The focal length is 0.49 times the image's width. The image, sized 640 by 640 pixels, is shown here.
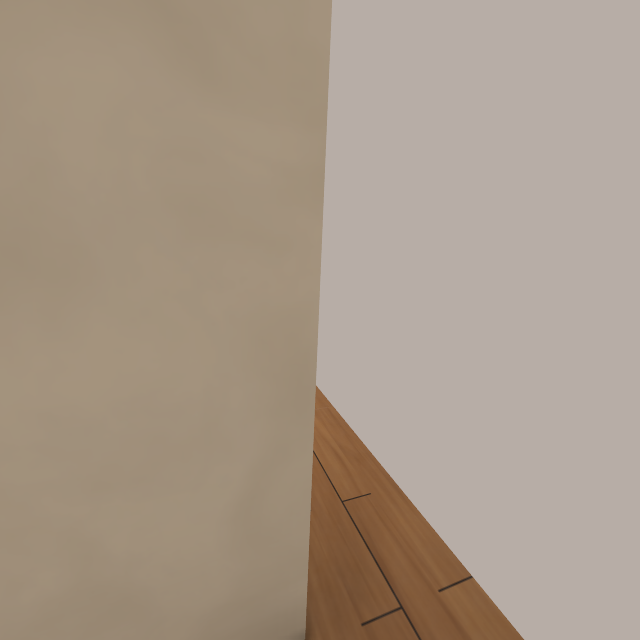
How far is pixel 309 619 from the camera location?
0.83 m

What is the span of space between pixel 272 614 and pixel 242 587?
12.4 cm

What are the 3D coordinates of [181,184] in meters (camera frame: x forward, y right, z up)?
(0.455, -0.190, 0.186)

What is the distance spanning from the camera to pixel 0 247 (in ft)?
1.32

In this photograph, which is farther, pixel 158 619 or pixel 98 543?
pixel 158 619

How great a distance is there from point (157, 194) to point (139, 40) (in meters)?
0.17

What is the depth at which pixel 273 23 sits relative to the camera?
1.465ft

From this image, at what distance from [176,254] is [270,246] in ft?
0.45

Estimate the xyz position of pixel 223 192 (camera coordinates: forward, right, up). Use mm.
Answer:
(477, -139, 183)

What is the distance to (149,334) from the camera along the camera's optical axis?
0.49 m

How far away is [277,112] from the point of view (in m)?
0.48

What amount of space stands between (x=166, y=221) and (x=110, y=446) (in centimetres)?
35.3

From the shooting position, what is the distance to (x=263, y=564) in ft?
2.23

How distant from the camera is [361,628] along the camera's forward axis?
81.3 cm

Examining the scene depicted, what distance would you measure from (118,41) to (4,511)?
2.136ft

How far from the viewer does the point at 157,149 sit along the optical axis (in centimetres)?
43.5

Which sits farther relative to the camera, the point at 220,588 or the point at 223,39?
the point at 220,588

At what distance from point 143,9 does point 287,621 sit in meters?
1.12

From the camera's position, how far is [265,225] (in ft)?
1.67

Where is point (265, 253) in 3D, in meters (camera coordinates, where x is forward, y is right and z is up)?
(0.521, -0.086, 0.105)

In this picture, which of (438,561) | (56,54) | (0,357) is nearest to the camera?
(56,54)

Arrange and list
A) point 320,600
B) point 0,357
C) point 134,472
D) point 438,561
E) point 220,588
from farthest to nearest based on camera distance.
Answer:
point 438,561, point 320,600, point 220,588, point 134,472, point 0,357

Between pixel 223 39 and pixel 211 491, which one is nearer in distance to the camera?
pixel 223 39
